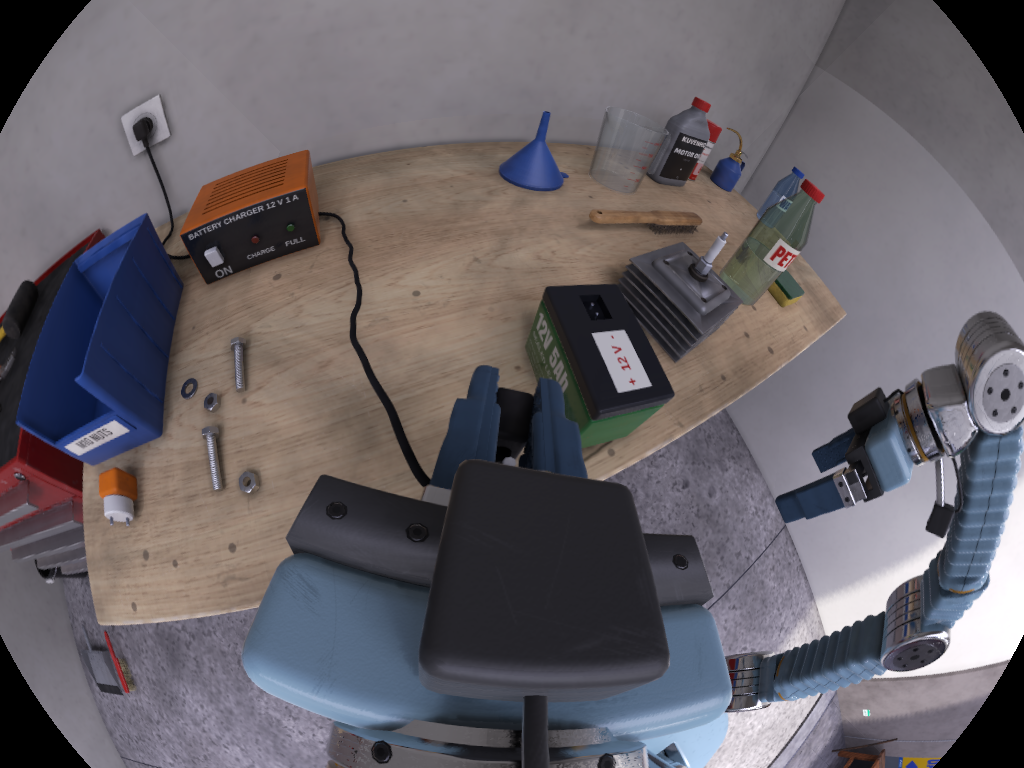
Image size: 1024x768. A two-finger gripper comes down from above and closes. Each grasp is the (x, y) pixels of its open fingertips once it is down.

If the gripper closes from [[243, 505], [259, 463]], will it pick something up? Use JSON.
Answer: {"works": true}

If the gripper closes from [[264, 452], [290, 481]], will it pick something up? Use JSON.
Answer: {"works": false, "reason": "misses"}

